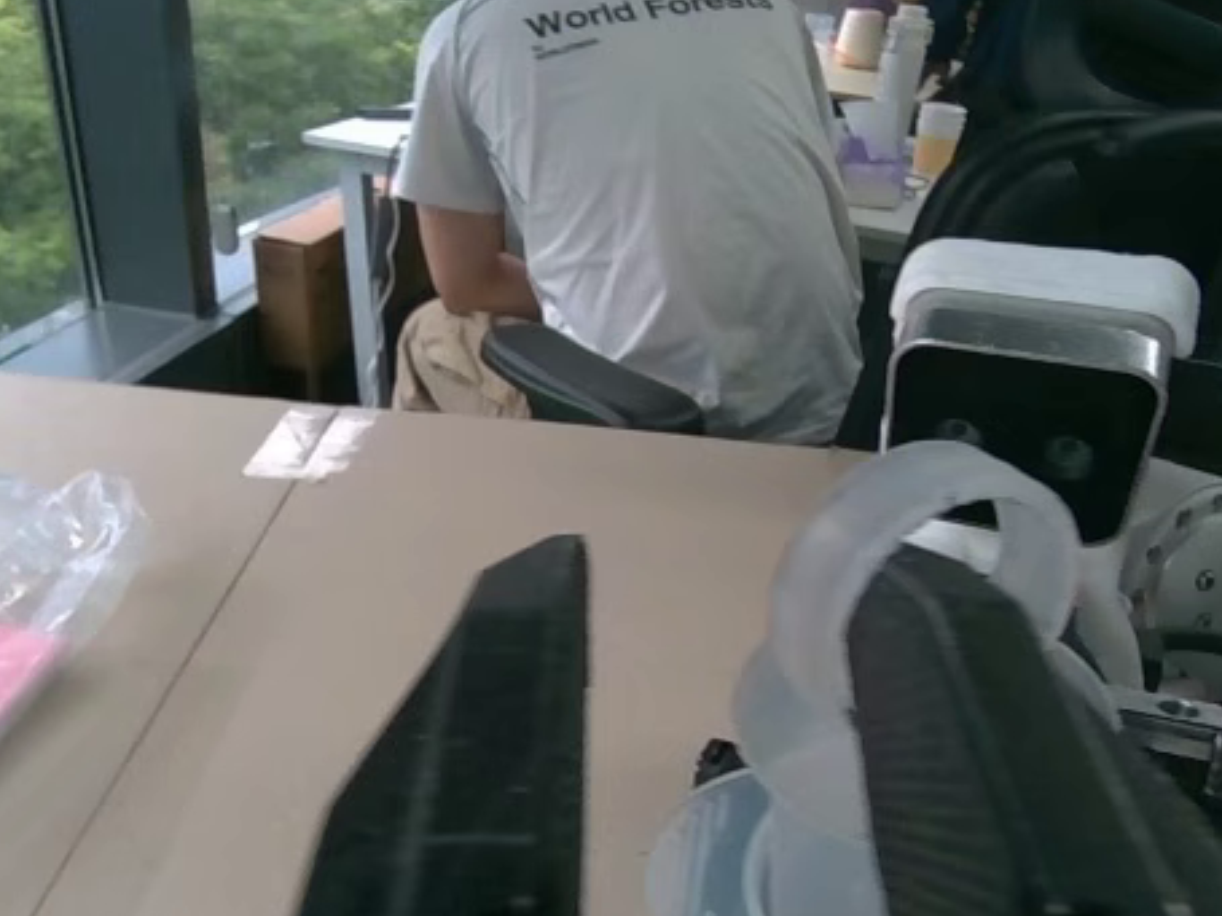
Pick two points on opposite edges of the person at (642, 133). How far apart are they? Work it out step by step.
Actual size ~ 44.6 cm
Edges: (426, 42), (847, 219)
Size in the image = sqrt((847 - 426)**2 + (219 - 42)**2) = 457 px
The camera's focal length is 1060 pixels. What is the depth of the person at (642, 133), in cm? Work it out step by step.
Depth = focal length * actual size / size in the image = 1060 * 44.6 / 457 = 103.4 cm
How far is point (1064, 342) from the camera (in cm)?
16.0
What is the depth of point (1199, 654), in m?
0.26
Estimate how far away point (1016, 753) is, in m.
0.07
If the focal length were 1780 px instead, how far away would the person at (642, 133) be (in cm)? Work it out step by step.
Depth = focal length * actual size / size in the image = 1780 * 44.6 / 457 = 173.7 cm
